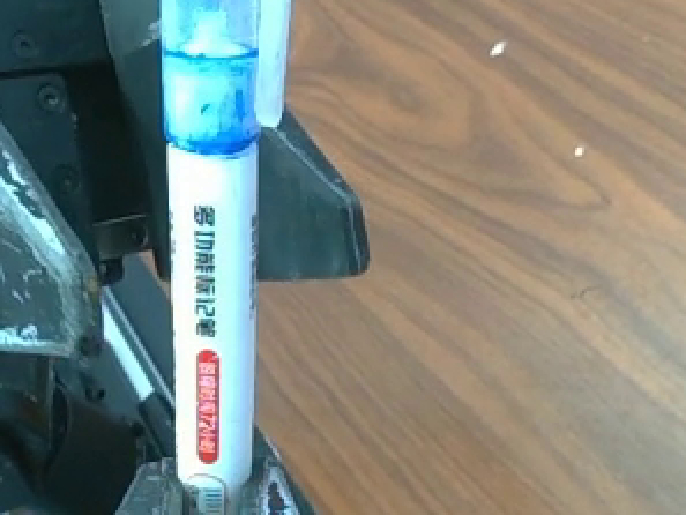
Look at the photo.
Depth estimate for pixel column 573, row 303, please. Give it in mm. Roughly 390 mm.
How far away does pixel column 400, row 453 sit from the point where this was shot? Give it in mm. Roughly 394 mm.
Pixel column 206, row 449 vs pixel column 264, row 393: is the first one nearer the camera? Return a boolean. True
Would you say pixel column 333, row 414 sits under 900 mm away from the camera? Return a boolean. True
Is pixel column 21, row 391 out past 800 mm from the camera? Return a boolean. False
